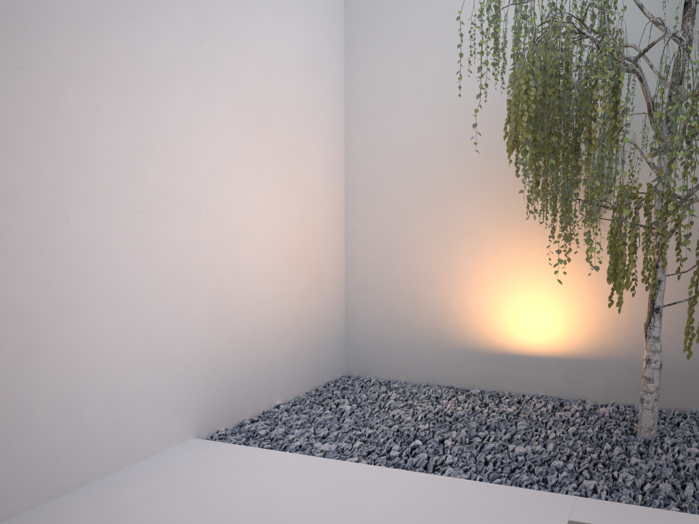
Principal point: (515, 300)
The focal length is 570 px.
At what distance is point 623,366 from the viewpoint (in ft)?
12.8

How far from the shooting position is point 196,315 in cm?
308

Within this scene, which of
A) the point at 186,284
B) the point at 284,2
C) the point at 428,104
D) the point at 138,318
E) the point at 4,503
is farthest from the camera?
the point at 428,104

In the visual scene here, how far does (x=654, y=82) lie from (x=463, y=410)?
2.42m

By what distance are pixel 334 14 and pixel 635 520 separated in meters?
3.84

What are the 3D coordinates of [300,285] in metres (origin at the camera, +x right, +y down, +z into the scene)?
(-1.44, -0.10, 3.92)

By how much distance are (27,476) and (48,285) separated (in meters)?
0.78

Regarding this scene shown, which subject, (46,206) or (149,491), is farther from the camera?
(149,491)

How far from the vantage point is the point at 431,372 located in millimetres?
4324

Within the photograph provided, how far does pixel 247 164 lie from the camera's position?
336cm

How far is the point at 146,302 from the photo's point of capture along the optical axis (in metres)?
2.79

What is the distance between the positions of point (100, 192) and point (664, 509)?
2864mm

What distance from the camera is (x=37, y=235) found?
2294 millimetres

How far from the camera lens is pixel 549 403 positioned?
3924 mm

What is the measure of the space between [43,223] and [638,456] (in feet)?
9.64

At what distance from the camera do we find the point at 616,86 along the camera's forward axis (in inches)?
88.4

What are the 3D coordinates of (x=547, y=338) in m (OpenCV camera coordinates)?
(0.26, 0.26, 4.03)

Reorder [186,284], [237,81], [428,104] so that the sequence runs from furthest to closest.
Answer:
1. [428,104]
2. [237,81]
3. [186,284]

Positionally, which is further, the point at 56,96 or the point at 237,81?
the point at 237,81

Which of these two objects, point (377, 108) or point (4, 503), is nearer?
point (4, 503)

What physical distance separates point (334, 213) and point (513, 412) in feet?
6.51

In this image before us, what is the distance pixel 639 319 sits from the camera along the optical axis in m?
3.84

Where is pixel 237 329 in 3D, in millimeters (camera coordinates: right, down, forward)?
(-1610, 167, 3380)
